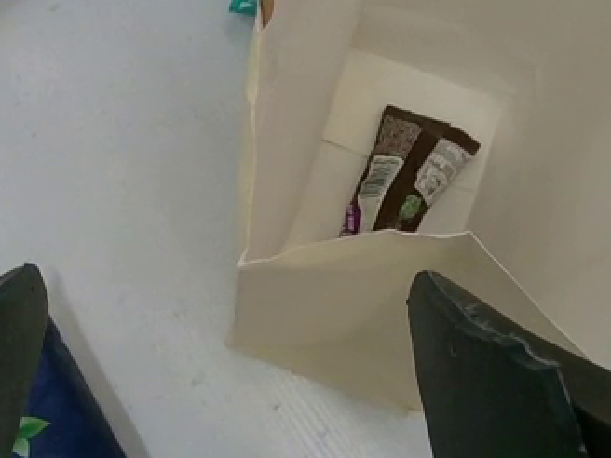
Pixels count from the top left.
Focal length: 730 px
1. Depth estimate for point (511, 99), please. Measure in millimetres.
About 458 mm
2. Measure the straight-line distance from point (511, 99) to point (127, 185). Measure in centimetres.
About 24.2 cm
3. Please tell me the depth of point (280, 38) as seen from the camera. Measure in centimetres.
About 21.3 cm
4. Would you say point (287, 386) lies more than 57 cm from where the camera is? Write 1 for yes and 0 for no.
0
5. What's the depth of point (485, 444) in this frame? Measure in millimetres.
About 105 mm
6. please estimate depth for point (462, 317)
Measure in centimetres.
About 11.8 cm
